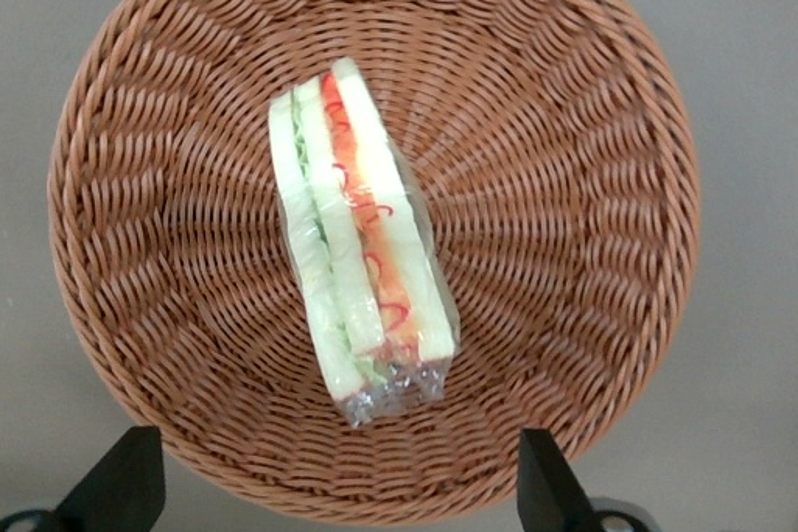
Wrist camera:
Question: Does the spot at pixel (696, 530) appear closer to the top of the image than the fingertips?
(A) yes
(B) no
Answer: B

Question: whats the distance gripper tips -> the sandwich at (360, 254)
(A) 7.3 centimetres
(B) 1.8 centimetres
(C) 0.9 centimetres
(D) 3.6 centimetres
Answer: A

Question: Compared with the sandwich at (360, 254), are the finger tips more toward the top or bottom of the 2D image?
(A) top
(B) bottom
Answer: B

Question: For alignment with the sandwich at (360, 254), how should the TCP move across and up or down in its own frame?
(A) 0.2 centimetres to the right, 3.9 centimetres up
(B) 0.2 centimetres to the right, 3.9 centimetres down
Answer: A

